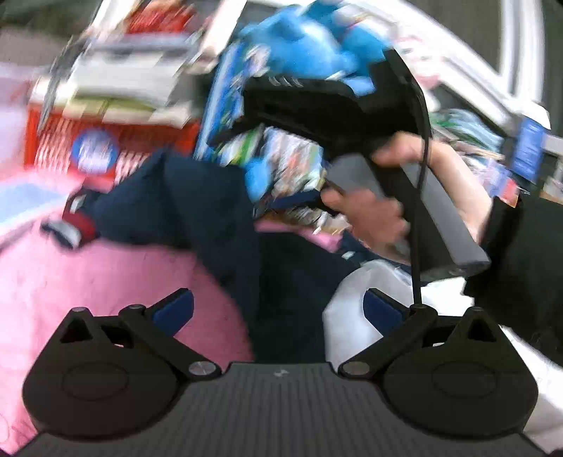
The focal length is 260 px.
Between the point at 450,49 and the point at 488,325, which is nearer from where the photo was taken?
the point at 488,325

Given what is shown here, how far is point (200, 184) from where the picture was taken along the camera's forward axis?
0.225 m

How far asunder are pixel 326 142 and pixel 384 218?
0.082m

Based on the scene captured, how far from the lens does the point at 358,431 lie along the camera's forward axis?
39mm

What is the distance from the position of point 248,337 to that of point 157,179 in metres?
0.168

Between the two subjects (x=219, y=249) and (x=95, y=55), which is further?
(x=95, y=55)

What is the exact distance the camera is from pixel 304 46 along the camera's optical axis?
375 millimetres

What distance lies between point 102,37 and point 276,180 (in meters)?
0.484

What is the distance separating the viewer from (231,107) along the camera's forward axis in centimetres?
38.9

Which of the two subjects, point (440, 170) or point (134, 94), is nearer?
point (440, 170)

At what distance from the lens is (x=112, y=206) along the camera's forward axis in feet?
0.735

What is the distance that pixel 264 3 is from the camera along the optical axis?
1.458 feet

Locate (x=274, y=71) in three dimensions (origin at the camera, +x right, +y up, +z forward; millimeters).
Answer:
(-11, 273, 401)

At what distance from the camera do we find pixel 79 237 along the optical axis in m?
0.207

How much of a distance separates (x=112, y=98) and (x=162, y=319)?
0.343 meters

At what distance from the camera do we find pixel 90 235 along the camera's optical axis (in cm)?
22.3

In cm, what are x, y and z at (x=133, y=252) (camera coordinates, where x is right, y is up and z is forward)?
(-15.4, -2.5, 24.4)

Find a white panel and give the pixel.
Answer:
(355, 299)

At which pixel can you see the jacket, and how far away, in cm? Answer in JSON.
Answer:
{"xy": [218, 211], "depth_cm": 22.4}
